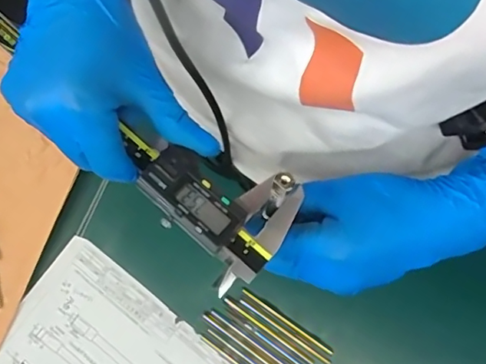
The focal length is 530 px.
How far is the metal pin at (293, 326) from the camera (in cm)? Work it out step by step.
Edge pixels: (242, 290), (333, 353)
Real size: about 11.8 cm
Apparent size = sqrt((333 - 242)^2 + (353 - 290)^2) = 111 px
Depth = focal length * real size / apparent size = 530 * 11.8 / 111 = 56.3 cm
